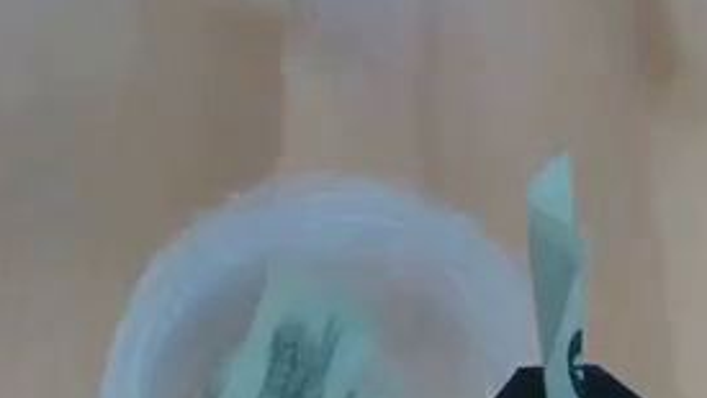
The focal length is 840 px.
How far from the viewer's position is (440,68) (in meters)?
0.312

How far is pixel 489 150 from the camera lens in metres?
0.302

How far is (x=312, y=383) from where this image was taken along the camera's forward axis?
0.741ft

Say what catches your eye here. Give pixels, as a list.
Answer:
- clear plastic bin (307, 365)

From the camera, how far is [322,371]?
0.228 metres

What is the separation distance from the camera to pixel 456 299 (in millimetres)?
227

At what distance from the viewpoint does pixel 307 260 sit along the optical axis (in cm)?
22.6

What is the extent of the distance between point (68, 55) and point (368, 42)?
10.1 cm

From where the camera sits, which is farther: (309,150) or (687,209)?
(687,209)

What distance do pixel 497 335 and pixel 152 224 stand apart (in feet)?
0.352

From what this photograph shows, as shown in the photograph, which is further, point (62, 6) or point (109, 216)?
point (62, 6)

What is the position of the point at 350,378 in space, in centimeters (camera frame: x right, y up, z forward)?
(0.0, -5.0, 23.0)

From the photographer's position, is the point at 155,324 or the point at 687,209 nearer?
the point at 155,324

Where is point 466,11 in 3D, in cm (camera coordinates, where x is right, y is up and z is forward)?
(4.5, 7.3, 32.8)

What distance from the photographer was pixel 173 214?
258mm

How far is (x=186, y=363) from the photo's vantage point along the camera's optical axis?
21.3cm

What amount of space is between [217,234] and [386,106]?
0.370ft

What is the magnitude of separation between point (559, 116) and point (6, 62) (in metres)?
0.190
